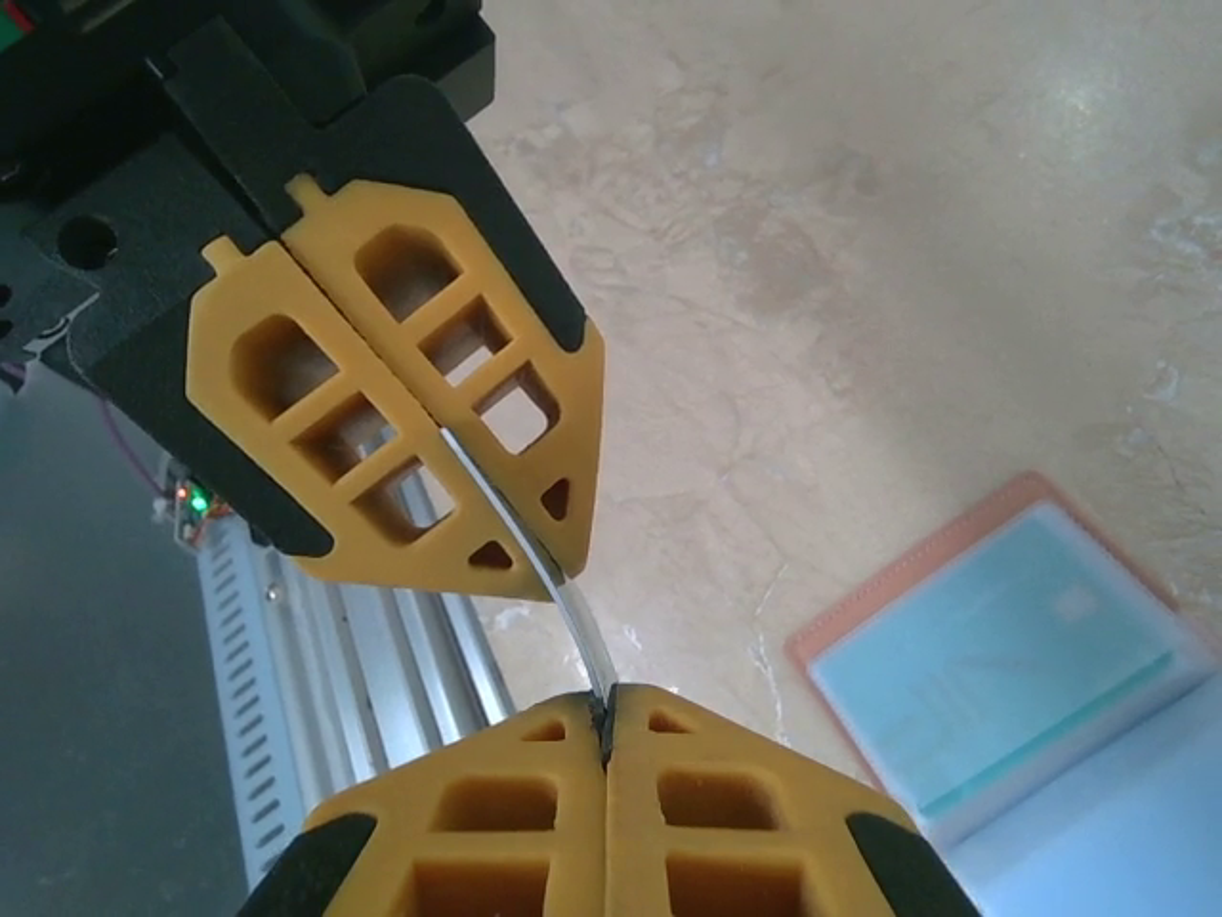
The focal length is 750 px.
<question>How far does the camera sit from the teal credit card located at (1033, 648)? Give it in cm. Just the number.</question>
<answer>22.6</answer>
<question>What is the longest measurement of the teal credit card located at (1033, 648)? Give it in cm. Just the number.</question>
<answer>9.7</answer>
